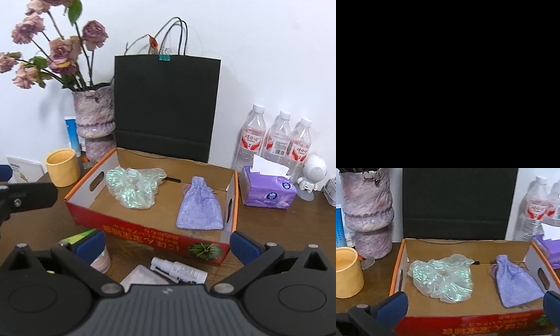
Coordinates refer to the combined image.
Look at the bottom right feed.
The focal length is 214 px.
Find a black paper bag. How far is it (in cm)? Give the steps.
Pixel: (459, 183)
Opposite edges: (402, 182), (515, 187)
Size in pixels = sqrt((515 - 402)^2 + (187 - 182)^2) = 113 px
Physical size: about 25.3 cm
Depth = focal length * physical size / size in pixels = 214 * 25.3 / 113 = 47.9 cm
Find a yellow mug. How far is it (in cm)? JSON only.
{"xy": [341, 273], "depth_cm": 36.6}
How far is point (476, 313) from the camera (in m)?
0.415
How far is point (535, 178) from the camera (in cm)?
60.1
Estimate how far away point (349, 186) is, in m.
0.402
